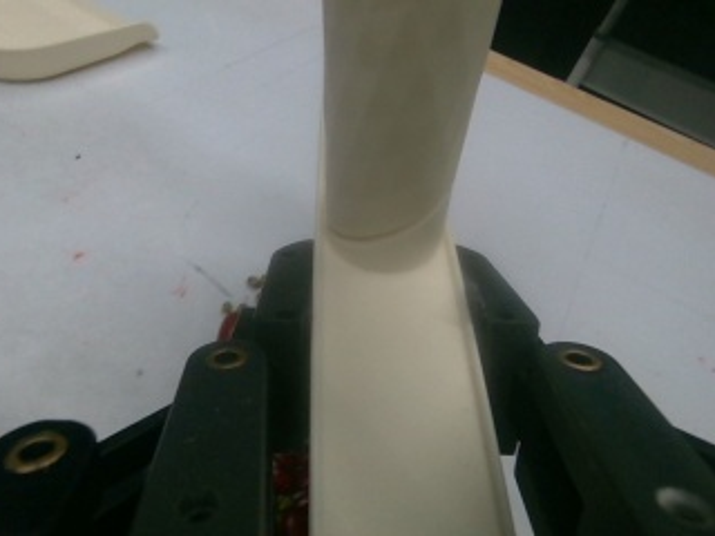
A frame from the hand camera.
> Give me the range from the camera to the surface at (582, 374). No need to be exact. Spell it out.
three inches
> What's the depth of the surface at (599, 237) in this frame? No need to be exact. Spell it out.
eleven inches
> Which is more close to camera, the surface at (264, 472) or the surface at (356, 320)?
the surface at (264, 472)
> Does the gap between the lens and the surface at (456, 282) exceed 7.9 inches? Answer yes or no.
no
